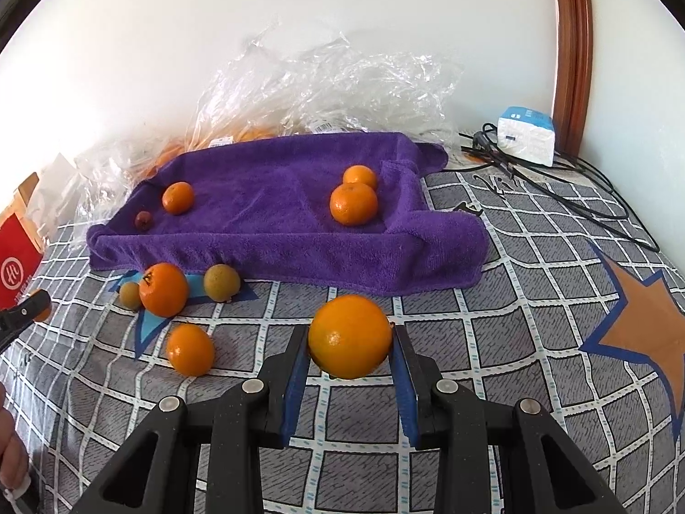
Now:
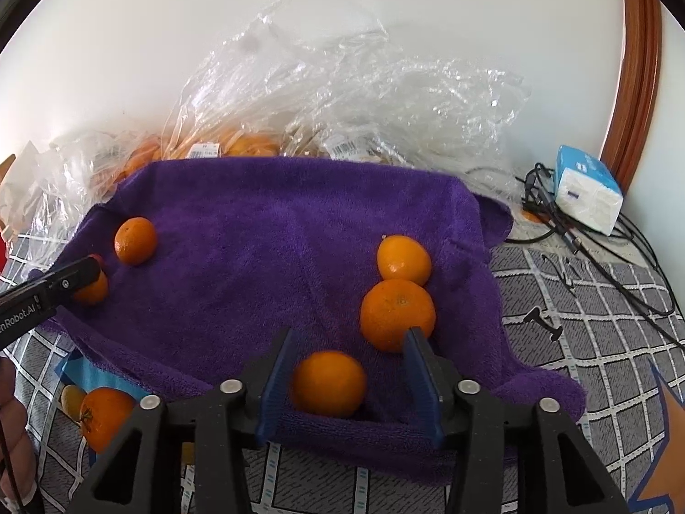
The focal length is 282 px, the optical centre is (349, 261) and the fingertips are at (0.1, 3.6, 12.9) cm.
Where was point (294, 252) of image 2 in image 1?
[291, 189]
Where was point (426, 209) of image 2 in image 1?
[381, 156]
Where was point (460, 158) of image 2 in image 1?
[413, 126]
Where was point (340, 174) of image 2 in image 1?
[320, 143]
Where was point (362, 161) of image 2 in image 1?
[335, 132]
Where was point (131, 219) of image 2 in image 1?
[175, 184]
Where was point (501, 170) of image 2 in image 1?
[446, 129]
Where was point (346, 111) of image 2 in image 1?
[323, 103]
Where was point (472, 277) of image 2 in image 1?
[402, 177]
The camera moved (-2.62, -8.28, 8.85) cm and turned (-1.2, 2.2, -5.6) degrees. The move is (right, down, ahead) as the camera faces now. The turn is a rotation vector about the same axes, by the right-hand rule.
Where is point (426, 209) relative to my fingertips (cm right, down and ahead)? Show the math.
Match in image 1: (381, 156)
Lens distortion: too large to triangulate
Estimated depth ≈ 22.4 cm
Right of the camera ≈ 6.4 cm
Down from the camera ≈ -4.4 cm
From the fingertips = (right, down, depth) - fingertips = (6.4, -4.4, 22.4) - (0.1, 3.6, 12.9) = (6.3, -8.0, 9.5) cm
Would closing now pinch that exact spot? no
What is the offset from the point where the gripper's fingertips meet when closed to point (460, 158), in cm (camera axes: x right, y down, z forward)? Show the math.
Match in image 1: (413, 126)
Lens distortion: significant, but it mostly cancels in the depth
Without the rotation = (413, 126) rotated by (1.2, -2.2, 5.6) degrees = (415, 126)
Parallax in x = 415 - 460 = -45 px
Pixels from centre = 415 - 349 = 66 px
Depth = (focal length × move right - pixels from centre × move ahead) / parallax = (282 × (-2.62) - 66 × 8.85) / (-45) = (-738.84 - 584.1) / (-45) = -1322.94 / (-45) = 29.4 cm
Right of the camera ≈ 12.8 cm
Down from the camera ≈ -11.9 cm
From the fingertips = (right, down, depth) - fingertips = (12.8, -11.9, 29.4) - (0.1, 3.6, 12.9) = (12.7, -15.5, 16.5) cm
Would closing now pinch that exact spot? no
